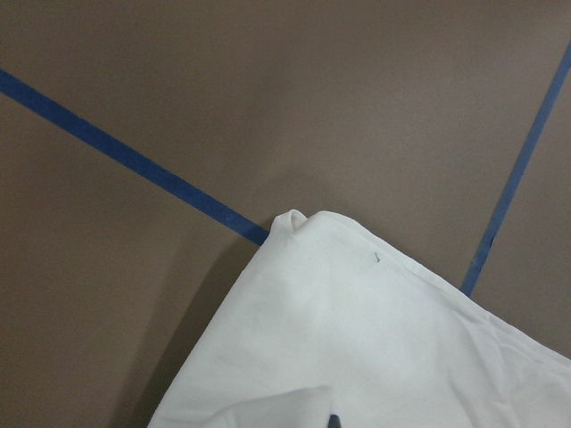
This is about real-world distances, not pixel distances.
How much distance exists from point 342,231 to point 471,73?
0.16 metres

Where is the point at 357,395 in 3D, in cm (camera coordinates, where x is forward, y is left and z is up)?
(24.7, -4.2, -10.6)

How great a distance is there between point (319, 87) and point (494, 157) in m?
0.14

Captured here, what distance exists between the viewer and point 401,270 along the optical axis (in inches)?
10.02

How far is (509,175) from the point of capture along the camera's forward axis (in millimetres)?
296

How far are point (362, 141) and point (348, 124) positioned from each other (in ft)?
0.05

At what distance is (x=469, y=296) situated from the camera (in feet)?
0.93

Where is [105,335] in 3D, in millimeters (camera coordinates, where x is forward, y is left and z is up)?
(215, 93, -62)

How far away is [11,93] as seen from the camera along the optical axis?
20.6 cm

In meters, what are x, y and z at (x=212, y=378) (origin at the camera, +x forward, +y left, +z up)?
(0.215, 0.038, -0.084)

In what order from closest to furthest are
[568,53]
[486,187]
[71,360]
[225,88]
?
[71,360], [225,88], [486,187], [568,53]

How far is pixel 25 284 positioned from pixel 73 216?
0.04 meters

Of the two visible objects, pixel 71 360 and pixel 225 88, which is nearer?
pixel 71 360

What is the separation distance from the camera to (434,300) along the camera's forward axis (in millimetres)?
268

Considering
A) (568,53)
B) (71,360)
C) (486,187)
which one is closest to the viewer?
(71,360)

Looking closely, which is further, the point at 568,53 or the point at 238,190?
the point at 568,53

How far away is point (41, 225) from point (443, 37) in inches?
10.79

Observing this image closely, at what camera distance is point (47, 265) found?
20.8 centimetres

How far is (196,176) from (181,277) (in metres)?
0.06

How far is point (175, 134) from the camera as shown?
22.8 centimetres

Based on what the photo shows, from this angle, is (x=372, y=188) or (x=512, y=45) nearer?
(x=372, y=188)

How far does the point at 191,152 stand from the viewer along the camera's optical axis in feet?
0.76

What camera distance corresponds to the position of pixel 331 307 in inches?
9.38
